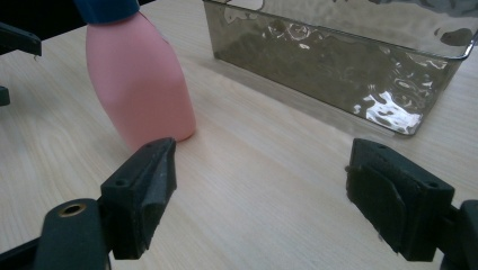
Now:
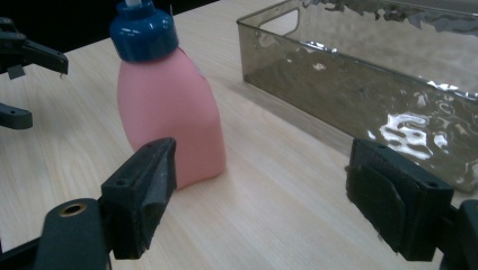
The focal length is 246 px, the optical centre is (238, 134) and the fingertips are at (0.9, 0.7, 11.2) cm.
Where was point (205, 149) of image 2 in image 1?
[173, 109]
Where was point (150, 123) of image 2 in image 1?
[118, 82]
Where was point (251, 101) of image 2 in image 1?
[221, 75]
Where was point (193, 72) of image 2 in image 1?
[155, 35]
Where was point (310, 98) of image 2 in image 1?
[274, 66]
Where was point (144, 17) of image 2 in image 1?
out of view
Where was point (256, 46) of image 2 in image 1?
[222, 22]
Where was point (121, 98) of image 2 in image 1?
[89, 61]
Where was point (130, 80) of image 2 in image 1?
[96, 42]
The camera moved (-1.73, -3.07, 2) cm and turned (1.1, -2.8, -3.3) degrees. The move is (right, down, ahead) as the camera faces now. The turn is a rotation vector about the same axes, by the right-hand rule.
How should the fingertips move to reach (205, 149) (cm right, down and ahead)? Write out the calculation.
Match in image 1: (173, 109)
Lens distortion: small
With the camera's turn undone = (173, 109) rotated by (-1.1, 2.8, 3.3) degrees = (187, 111)
Disparity in y = 111 − 149 = -38 px
Pixels from centre = 111 − 134 = -23 px
Depth = (focal length × move down − pixels from centre × move ahead) / disparity = (246 × (-3.07) − (-23) × 2) / (-38) = (-755.22 − (-46)) / (-38) = -709.22 / (-38) = 18.7 cm
Right of the camera = (x − centre x) × depth / focal length = (205 − 238) × 18.7 / 246 = -2.5 cm
Down from the camera = (y − centre y) × depth / focal length = (149 − 134) × 18.7 / 246 = 1.1 cm
From the fingertips = (right, down, depth) − fingertips = (-2.5, 1.1, 18.7) − (0.9, 0.7, 11.2) = (-3.4, 0.4, 7.5) cm
Between the fingers? no
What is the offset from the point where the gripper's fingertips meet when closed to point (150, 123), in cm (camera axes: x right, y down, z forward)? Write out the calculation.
Match in image 1: (118, 82)
Lens distortion: small
With the camera's turn undone = (118, 82) rotated by (-1.1, 2.8, 3.3) degrees = (136, 82)
Disparity in y = 82 − 123 = -41 px
Pixels from centre = 82 − 134 = -52 px
Depth = (focal length × move down − pixels from centre × move ahead) / disparity = (246 × (-3.07) − (-52) × 2) / (-41) = (-755.22 − (-104)) / (-41) = -651.22 / (-41) = 15.9 cm
Right of the camera = (x − centre x) × depth / focal length = (150 − 238) × 15.9 / 246 = -5.7 cm
Down from the camera = (y − centre y) × depth / focal length = (123 − 134) × 15.9 / 246 = -0.7 cm
From the fingertips = (right, down, depth) − fingertips = (-5.7, -0.7, 15.9) − (0.9, 0.7, 11.2) = (-6.6, -1.4, 4.7) cm
Between the fingers? no
